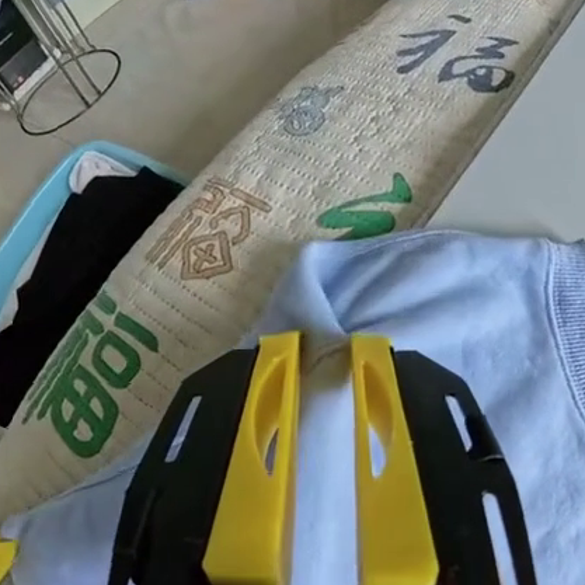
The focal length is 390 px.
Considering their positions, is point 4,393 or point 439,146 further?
point 4,393

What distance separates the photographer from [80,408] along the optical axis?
220 mm

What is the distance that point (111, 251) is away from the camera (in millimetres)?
461

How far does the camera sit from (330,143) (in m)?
0.273

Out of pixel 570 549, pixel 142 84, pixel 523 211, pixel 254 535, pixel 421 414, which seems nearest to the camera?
pixel 254 535

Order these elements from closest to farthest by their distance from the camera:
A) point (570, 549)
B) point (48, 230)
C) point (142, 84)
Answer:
point (570, 549) < point (48, 230) < point (142, 84)

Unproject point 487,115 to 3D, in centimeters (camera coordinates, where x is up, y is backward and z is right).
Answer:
(13.7, -26.0, 14.2)

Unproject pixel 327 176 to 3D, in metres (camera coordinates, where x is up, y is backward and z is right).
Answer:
(0.078, -0.259, 0.022)

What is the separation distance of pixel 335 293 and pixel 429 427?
121 mm

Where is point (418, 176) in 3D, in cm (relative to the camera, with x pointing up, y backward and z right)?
(7.8, -24.5, 8.1)

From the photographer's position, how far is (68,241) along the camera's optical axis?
1.629 ft

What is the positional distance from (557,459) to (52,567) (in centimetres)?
28.1

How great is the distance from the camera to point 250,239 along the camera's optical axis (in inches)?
9.79

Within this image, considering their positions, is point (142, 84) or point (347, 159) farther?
point (142, 84)

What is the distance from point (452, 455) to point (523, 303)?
15.0cm

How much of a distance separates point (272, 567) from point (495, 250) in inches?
7.61

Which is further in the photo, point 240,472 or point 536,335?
point 536,335

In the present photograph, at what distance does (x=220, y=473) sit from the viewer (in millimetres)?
73

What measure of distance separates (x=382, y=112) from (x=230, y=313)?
0.188 metres

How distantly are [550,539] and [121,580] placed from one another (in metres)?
0.198

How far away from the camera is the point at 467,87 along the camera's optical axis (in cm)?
27.7

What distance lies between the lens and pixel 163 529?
62 mm

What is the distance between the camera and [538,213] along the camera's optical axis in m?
0.211
